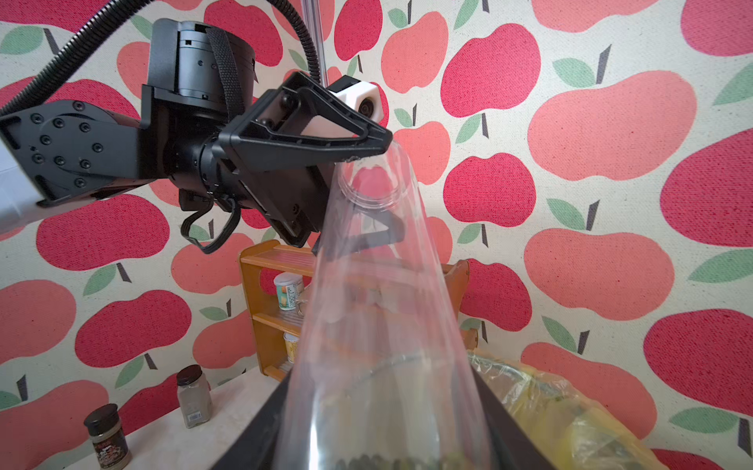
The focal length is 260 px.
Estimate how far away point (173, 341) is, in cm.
62.9
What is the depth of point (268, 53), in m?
0.719
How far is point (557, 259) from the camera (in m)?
0.460
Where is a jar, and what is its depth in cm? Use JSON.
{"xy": [194, 398], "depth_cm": 53.6}
